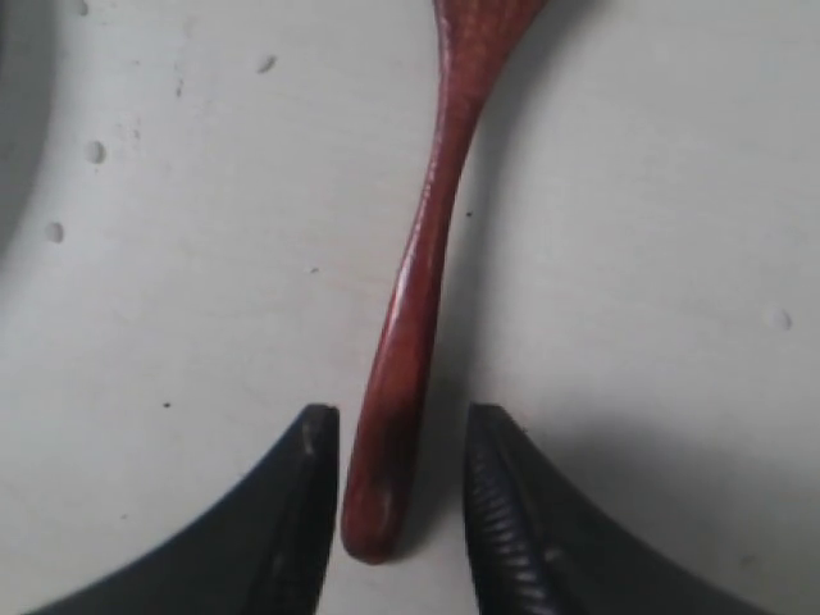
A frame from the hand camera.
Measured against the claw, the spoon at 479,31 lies right.
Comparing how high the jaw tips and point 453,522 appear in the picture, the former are higher.
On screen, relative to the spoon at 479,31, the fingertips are lower.
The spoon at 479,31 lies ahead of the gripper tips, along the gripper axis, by 4cm.
